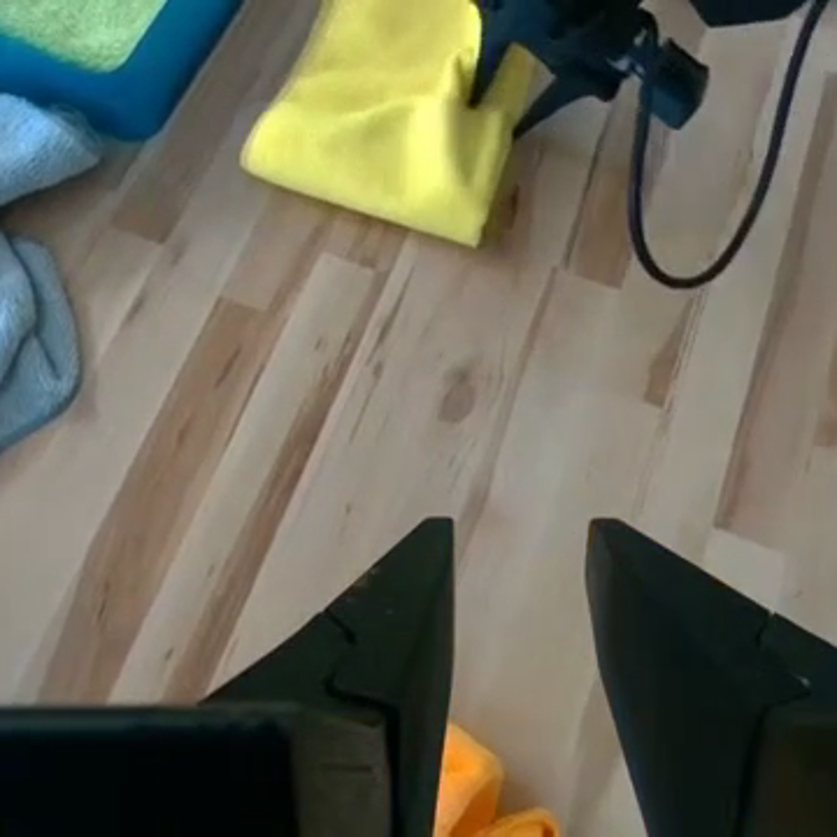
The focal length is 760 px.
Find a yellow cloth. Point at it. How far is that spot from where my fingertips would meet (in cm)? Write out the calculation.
Where the fingertips would meet: at (533, 556), depth: about 11.0 cm
Yellow cloth: at (373, 140), depth: about 44.3 cm
Ahead = object depth - fingertip depth = 44.3 - 11.0 = 33.3 cm
Right of the fingertips: about -6.3 cm
Down from the fingertips: about -18.6 cm
Distance = sqrt(ahead^2 + right^2 + down^2) = sqrt(33.3^2 + (-6.3)^2 + (-18.6)^2) = 38.7 cm
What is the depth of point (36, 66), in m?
0.414
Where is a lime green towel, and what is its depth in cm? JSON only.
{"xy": [98, 45], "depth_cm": 46.4}
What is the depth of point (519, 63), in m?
0.470
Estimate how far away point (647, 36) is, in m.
0.391
